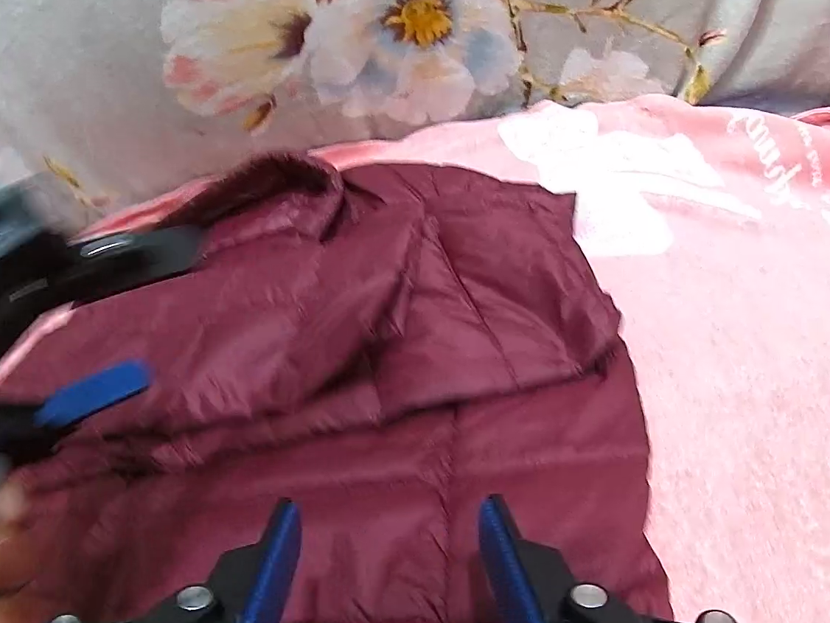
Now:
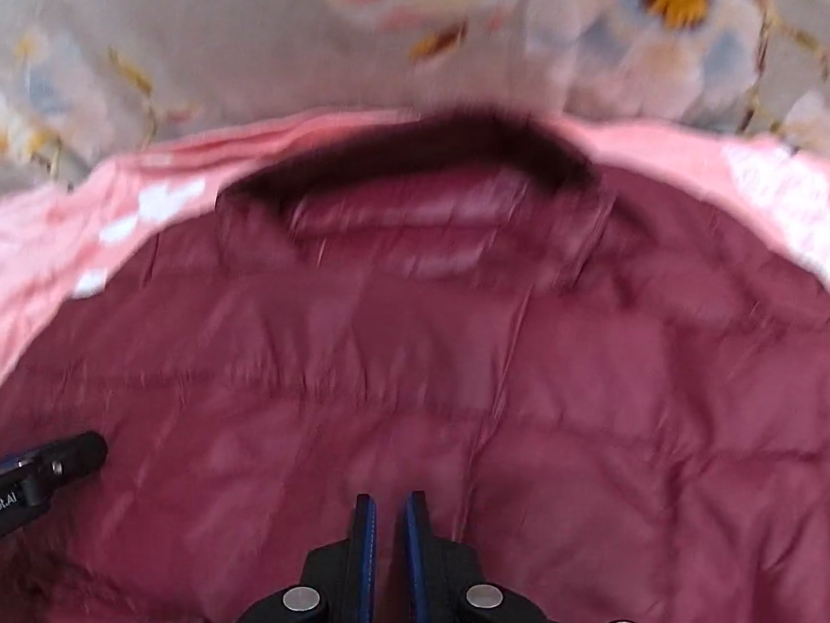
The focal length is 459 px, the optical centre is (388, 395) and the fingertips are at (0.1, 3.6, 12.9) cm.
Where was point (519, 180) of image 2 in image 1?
[302, 196]
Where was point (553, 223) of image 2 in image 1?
[311, 217]
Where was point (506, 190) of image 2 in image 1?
[294, 205]
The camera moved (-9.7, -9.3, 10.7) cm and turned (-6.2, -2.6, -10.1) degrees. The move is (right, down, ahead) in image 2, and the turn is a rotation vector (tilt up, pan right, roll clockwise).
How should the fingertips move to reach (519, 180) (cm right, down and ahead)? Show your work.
In image 1: (302, 196)
Lens distortion: too large to triangulate
Depth by eye ≈ 23.2 cm
Right of the camera ≈ 7.4 cm
Down from the camera ≈ -12.2 cm
Offset = (right, down, depth) − fingertips = (7.4, -12.2, 23.2) − (0.1, 3.6, 12.9) = (7.3, -15.8, 10.3) cm
If I closed now, would that point be between the fingertips? no
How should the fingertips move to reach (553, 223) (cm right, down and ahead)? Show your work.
In image 1: (311, 217)
Lens distortion: too large to triangulate
Depth by eye ≈ 18.8 cm
Right of the camera ≈ 7.5 cm
Down from the camera ≈ -7.8 cm
Offset = (right, down, depth) − fingertips = (7.5, -7.8, 18.8) − (0.1, 3.6, 12.9) = (7.4, -11.4, 5.9) cm
If I closed now, would that point be between the fingertips? no
